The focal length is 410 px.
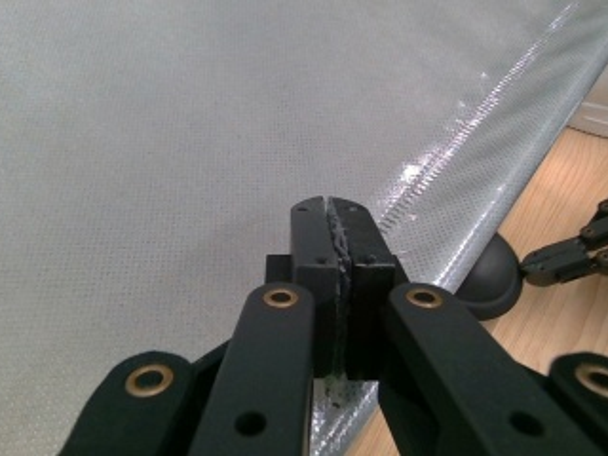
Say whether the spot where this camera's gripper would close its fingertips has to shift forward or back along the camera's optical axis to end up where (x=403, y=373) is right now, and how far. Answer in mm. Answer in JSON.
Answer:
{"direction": "back", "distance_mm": 39}

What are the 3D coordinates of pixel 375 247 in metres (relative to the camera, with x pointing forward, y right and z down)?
(0.086, 0.015, 0.004)

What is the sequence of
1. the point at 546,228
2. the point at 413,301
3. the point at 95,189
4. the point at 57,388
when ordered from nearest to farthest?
the point at 413,301 < the point at 57,388 < the point at 95,189 < the point at 546,228

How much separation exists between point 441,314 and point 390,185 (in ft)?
0.274

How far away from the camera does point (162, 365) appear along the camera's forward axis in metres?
0.060

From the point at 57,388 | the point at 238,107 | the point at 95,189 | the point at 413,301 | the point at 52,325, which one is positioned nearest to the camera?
the point at 413,301

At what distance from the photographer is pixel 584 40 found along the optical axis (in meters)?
0.173

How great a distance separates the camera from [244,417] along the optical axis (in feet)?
0.170

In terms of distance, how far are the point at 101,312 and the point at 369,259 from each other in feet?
0.309

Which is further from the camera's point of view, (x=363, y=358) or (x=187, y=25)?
(x=187, y=25)

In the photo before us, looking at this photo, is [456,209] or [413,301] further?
[456,209]

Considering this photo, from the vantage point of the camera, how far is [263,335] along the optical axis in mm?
66

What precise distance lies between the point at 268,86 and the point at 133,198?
0.074 m

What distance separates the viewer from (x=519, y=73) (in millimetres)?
168

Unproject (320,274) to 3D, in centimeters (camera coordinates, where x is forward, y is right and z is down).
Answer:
(8.0, 0.3, 0.9)

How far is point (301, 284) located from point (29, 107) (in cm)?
14.7

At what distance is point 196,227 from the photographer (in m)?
0.146

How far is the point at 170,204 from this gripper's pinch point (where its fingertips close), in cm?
6.6

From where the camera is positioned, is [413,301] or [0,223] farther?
[0,223]

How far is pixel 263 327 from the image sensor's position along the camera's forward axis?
0.221 feet

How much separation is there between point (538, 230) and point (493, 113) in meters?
0.258

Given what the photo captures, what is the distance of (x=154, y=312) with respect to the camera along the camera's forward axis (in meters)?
0.127

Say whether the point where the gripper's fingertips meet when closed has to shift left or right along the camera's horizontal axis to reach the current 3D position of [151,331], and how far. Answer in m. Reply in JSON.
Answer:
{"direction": "left", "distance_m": 0.048}

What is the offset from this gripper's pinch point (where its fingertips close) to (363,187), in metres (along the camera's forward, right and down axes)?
(0.039, 0.017, -0.017)

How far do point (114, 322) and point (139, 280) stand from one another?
0.051ft

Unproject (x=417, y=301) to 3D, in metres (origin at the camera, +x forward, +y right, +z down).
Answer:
(0.075, 0.020, 0.013)

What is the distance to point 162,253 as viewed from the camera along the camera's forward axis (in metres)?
0.140
